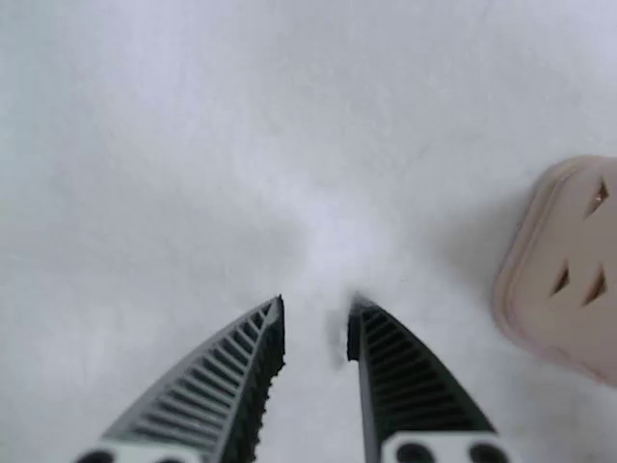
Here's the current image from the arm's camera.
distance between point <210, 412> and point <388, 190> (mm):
98
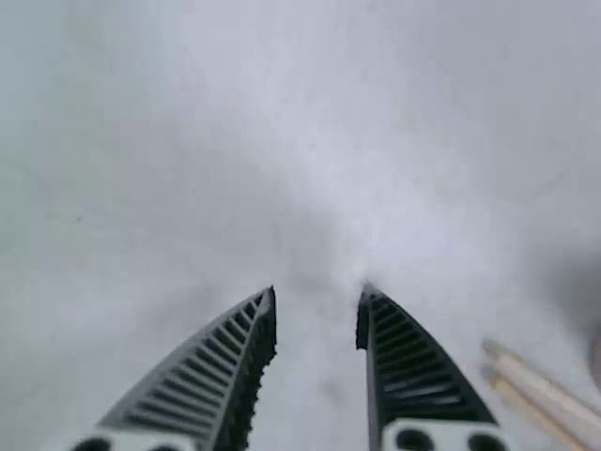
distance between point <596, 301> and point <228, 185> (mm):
138
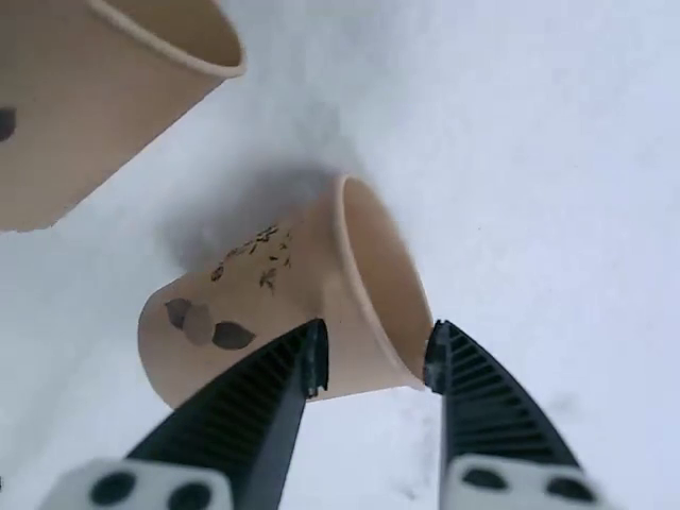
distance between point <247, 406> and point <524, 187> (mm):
145
